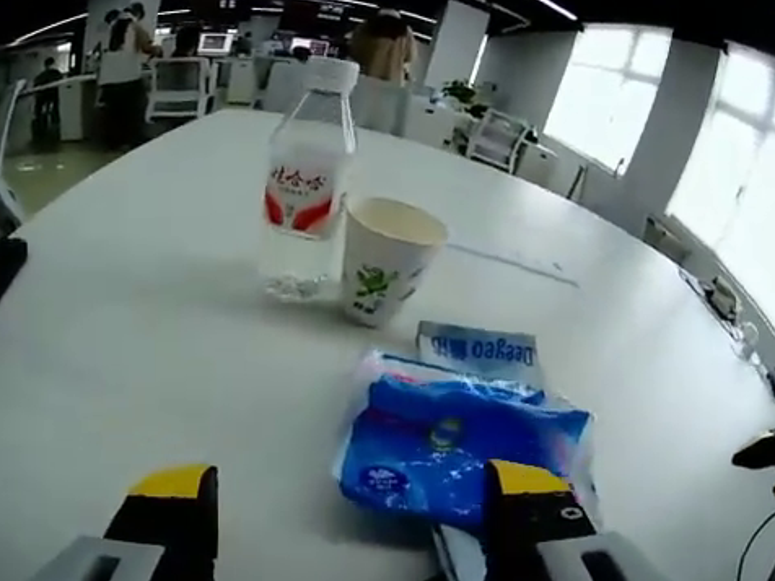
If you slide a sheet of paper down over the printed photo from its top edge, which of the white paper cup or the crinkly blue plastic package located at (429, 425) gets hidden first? the white paper cup
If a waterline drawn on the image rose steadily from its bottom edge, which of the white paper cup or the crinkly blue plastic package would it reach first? the crinkly blue plastic package
